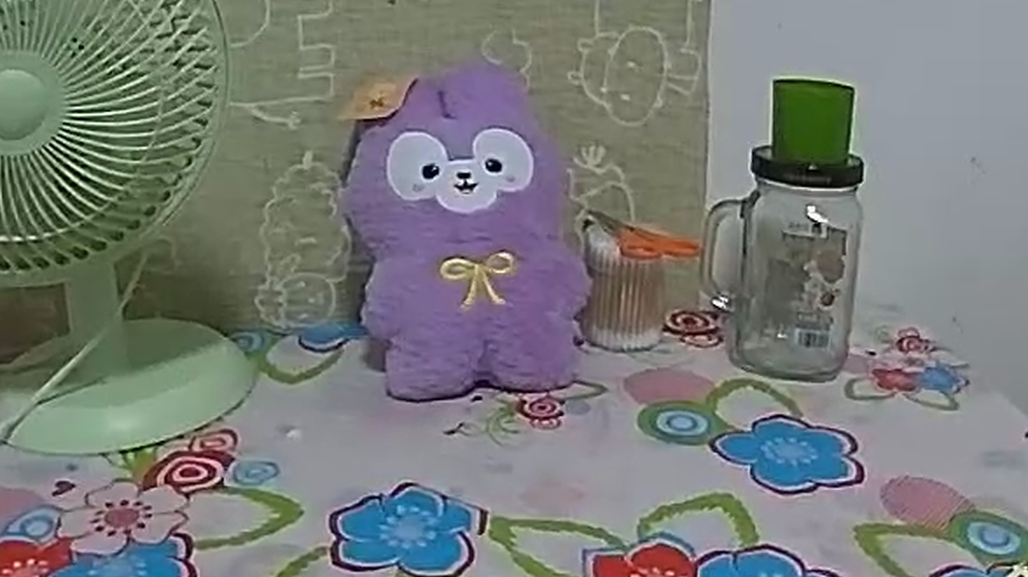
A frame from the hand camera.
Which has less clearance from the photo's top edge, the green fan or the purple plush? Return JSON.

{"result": "the green fan"}

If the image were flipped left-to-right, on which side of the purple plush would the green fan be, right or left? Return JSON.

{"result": "right"}

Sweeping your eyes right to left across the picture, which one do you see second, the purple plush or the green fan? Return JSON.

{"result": "the green fan"}

